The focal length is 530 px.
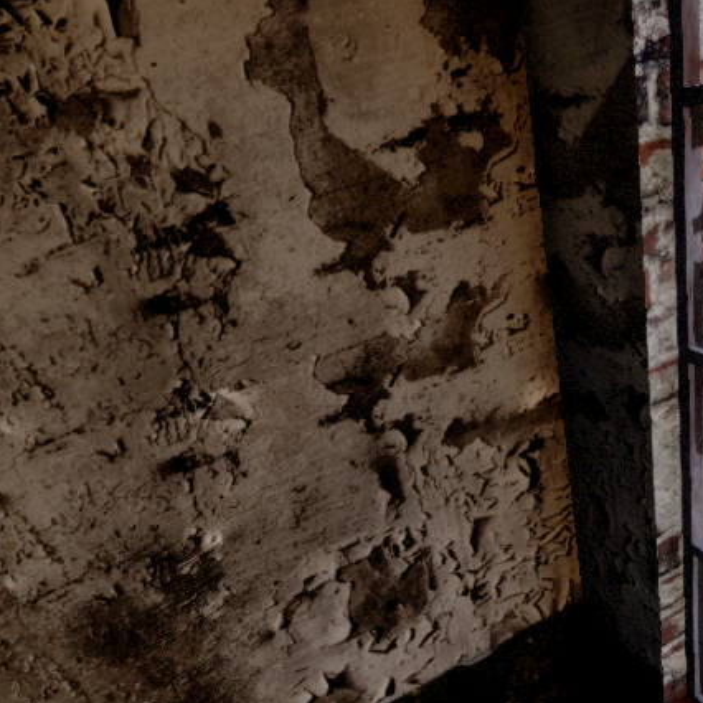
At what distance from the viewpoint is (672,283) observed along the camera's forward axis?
5.34 ft

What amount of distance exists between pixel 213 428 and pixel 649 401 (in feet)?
4.66

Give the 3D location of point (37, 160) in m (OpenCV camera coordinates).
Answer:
(-0.82, -0.50, 1.35)

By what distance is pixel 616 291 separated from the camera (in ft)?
5.60

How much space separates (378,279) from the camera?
1771 mm

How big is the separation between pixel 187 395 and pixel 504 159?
1323 millimetres

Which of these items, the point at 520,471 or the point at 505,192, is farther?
the point at 520,471

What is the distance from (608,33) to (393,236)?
0.81 m

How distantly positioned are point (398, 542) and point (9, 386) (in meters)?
1.47

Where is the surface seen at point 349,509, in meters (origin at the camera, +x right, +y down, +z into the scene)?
(-0.01, 0.58, 2.00)

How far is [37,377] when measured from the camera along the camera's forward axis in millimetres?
1500

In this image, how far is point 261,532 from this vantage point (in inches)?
74.7

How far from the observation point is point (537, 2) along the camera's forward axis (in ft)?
5.22

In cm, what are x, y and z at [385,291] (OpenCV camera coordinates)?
(12, -21, 179)

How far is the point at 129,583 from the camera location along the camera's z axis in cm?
178

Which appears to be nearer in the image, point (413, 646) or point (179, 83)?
point (179, 83)

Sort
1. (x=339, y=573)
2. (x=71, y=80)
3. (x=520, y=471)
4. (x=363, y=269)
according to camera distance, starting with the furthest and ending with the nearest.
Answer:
(x=520, y=471) → (x=339, y=573) → (x=363, y=269) → (x=71, y=80)

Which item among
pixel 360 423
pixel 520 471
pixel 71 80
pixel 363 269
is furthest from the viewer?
pixel 520 471

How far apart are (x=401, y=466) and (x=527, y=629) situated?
1.17 meters

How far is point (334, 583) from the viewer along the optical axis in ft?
6.79

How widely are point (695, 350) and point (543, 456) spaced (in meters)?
0.79

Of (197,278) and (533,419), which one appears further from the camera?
(533,419)

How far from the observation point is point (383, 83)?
159cm
